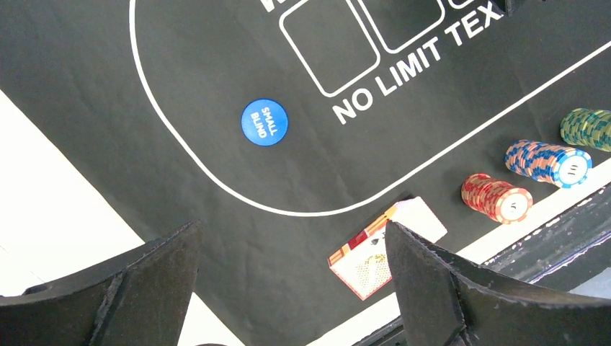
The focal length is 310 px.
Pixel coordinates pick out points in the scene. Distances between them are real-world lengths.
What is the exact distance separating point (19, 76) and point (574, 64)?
0.577 meters

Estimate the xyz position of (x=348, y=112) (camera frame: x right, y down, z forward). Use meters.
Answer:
(0.041, -0.068, 0.334)

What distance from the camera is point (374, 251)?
36.1 cm

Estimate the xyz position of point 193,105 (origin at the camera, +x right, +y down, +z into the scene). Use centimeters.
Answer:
(-12.1, -7.2, 31.8)

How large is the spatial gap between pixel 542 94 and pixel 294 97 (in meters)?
0.282

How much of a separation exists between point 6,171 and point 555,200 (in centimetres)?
63.3

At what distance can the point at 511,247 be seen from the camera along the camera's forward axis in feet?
1.312

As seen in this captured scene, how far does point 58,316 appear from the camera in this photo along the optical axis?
0.199 feet

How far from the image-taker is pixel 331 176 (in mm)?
353

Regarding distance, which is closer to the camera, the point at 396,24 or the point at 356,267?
the point at 396,24

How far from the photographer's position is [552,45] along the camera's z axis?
0.333m

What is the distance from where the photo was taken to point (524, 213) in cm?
31.2

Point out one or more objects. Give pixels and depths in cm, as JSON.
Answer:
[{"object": "blue disc", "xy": [264, 121], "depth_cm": 32.6}]

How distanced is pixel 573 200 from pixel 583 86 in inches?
5.55

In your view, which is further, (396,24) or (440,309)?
(396,24)

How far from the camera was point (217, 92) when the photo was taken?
0.317 m

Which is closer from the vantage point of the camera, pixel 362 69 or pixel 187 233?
pixel 187 233

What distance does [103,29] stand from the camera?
0.957ft
